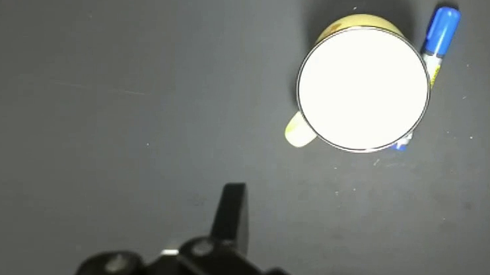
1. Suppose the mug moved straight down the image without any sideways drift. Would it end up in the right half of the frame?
yes
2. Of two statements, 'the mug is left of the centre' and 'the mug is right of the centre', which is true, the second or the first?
the second
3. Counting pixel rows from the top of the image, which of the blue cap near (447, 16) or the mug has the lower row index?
the blue cap
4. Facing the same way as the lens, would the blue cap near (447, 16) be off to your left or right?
right
